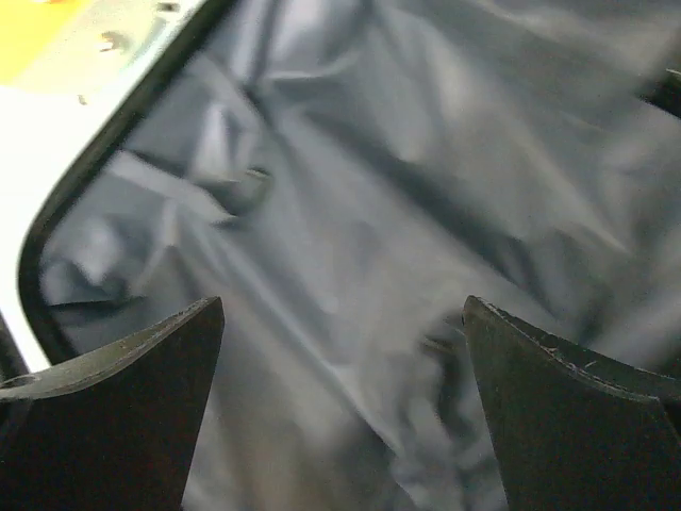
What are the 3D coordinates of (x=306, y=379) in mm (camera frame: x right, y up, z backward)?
(-33, -106, -363)

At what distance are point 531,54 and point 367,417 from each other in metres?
0.292

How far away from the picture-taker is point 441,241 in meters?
0.346

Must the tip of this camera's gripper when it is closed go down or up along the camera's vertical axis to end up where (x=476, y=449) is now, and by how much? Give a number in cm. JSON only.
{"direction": "down", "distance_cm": 11.3}

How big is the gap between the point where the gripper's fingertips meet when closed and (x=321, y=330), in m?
0.216

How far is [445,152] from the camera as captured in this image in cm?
36.3

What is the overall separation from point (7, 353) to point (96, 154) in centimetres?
32.2

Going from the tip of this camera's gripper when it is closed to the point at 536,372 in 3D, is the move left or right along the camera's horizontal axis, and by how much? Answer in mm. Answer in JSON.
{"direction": "right", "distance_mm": 44}

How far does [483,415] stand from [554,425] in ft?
0.747

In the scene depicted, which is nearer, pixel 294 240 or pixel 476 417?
pixel 476 417

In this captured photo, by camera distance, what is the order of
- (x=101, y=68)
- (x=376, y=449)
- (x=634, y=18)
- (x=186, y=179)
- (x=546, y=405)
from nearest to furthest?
(x=546, y=405)
(x=634, y=18)
(x=376, y=449)
(x=186, y=179)
(x=101, y=68)

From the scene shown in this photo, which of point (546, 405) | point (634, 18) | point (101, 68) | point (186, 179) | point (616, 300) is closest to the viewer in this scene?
point (546, 405)

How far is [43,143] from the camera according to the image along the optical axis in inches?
21.00

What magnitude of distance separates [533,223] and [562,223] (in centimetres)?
2.1

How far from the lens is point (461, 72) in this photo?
348 mm

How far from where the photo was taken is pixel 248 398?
1.195ft

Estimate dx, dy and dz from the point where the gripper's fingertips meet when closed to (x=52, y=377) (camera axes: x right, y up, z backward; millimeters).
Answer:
(-55, -6, 71)

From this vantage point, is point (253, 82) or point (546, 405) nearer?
point (546, 405)

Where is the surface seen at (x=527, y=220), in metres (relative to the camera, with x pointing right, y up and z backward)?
(0.146, 0.030, -0.333)

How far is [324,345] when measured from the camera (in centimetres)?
35.7

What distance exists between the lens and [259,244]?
39.2 centimetres

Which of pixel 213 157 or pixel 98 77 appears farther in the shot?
pixel 98 77

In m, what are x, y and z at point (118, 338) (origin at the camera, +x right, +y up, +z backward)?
(-0.202, -0.071, -0.368)

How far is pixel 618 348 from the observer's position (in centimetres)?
24.1

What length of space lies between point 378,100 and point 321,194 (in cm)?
10.4

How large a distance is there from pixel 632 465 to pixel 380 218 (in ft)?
1.013

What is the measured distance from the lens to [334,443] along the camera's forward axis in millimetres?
348
